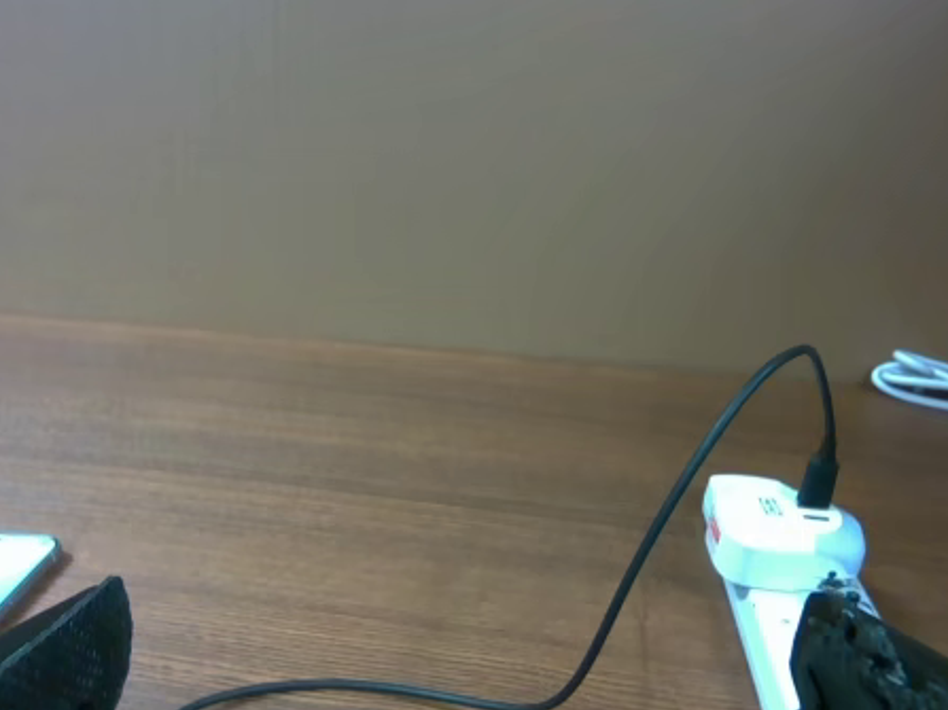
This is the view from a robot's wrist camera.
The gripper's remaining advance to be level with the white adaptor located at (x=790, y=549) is 18.9 centimetres.
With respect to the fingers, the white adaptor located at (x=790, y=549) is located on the right.
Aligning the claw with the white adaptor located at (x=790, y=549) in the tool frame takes 15.3 centimetres right and 14.0 centimetres down.
